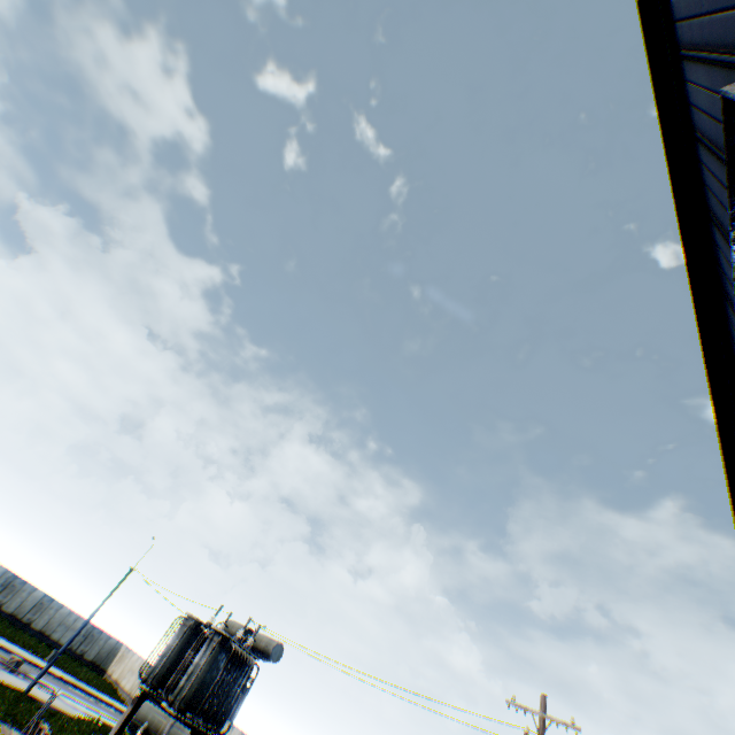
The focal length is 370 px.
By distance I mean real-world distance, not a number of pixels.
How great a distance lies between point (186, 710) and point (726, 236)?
70.2 ft

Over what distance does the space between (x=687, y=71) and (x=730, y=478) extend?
7783 millimetres

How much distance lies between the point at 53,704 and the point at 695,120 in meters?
40.3

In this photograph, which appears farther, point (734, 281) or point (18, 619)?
point (18, 619)

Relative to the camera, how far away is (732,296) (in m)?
6.16

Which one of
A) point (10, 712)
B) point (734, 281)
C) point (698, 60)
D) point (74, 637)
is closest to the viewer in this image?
point (734, 281)

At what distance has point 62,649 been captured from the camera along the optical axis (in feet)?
77.7

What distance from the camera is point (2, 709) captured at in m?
17.2

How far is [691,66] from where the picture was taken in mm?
5863

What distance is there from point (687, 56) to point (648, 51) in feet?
5.69

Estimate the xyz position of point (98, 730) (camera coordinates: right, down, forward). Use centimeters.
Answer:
(-1546, 2086, 2109)

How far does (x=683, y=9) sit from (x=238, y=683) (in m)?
24.0

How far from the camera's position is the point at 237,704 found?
110ft

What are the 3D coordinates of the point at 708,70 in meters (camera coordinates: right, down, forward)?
(4.71, -4.11, 5.08)

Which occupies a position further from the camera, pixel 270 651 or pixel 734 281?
pixel 270 651

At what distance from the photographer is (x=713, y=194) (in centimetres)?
606

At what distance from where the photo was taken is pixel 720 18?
4242 millimetres

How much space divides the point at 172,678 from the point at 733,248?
70.2ft

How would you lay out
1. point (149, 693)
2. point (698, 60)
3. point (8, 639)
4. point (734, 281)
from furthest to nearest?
point (8, 639)
point (149, 693)
point (698, 60)
point (734, 281)

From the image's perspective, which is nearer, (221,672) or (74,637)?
(221,672)

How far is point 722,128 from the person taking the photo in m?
3.95

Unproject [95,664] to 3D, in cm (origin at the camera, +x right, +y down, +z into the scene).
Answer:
(-3243, 3544, 4388)

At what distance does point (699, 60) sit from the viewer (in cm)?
537
